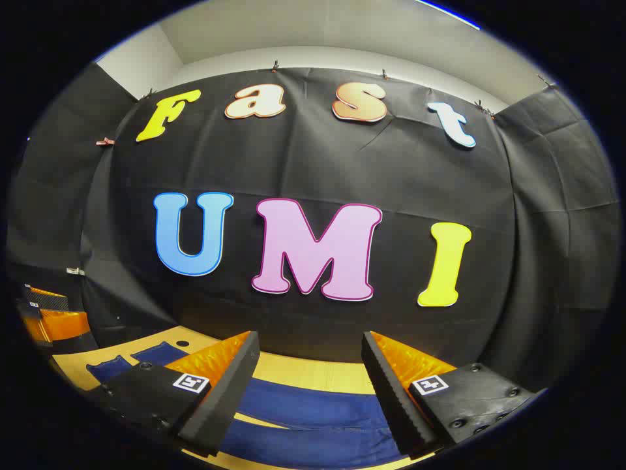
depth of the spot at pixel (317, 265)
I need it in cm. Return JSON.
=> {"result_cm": 55.5}
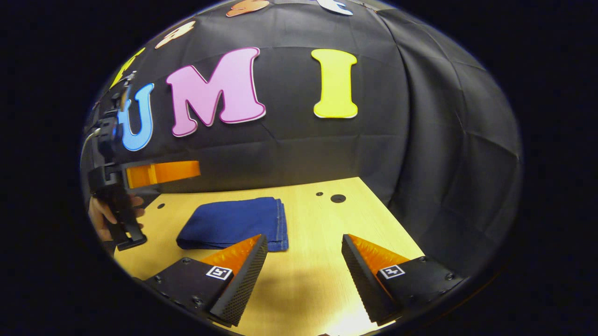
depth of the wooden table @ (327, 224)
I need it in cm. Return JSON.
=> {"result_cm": 39.5}
